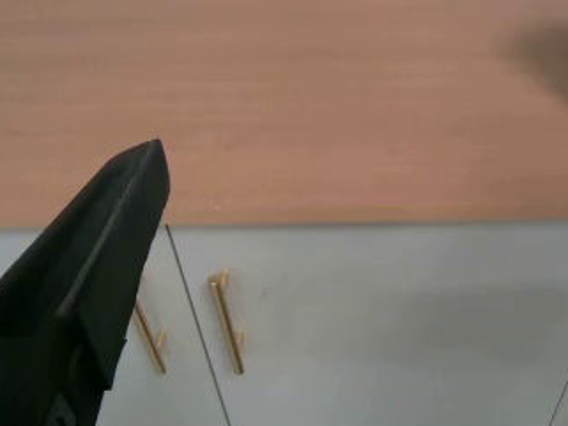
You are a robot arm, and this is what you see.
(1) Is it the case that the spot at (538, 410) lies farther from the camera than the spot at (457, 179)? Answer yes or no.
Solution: Yes.
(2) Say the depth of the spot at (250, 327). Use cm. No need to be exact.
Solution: 61
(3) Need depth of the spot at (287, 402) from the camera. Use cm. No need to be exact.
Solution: 74
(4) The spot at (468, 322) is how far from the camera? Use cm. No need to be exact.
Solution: 58
